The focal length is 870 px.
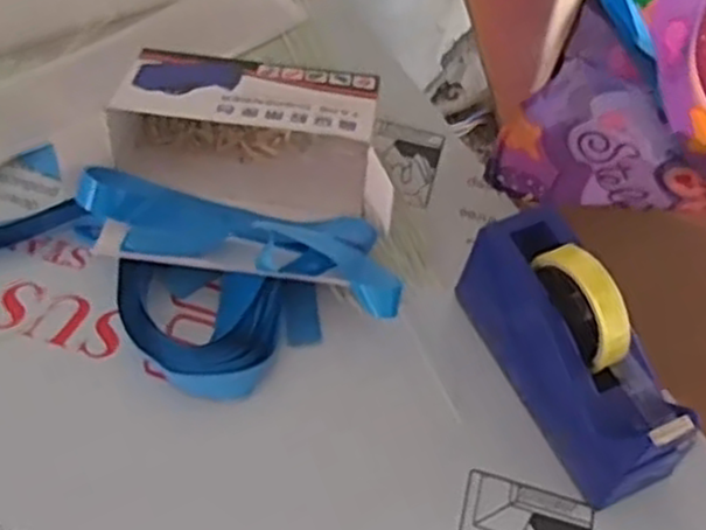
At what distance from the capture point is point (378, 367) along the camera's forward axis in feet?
2.21

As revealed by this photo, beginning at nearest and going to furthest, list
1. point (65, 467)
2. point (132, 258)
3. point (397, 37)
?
point (65, 467) → point (132, 258) → point (397, 37)

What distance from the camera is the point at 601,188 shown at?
28.50 inches

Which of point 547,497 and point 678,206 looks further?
point 678,206

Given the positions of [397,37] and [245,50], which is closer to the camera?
[245,50]

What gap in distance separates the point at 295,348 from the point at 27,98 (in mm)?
353

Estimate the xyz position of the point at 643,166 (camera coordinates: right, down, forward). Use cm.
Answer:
(24.8, -8.4, 74.9)

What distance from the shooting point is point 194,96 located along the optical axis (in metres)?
0.70

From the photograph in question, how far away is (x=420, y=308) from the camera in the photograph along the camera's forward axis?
706 mm

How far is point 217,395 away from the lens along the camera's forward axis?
639 mm

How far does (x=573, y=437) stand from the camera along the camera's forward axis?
61.0cm

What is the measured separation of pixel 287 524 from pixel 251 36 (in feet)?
1.60

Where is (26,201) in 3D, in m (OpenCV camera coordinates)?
(-0.278, -0.054, 0.736)

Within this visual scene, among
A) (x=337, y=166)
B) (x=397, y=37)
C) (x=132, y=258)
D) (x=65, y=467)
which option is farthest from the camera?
(x=397, y=37)

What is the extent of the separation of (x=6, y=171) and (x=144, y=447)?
28.6 centimetres

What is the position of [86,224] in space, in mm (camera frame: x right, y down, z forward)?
(-223, -34, 727)

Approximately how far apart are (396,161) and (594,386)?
0.29 metres

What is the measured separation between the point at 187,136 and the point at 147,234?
123 millimetres

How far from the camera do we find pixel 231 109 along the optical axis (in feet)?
2.25

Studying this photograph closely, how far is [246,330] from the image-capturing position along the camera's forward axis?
2.180ft

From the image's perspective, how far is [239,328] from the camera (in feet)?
2.18

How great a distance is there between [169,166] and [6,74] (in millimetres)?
204

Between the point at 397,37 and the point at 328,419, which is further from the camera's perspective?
the point at 397,37
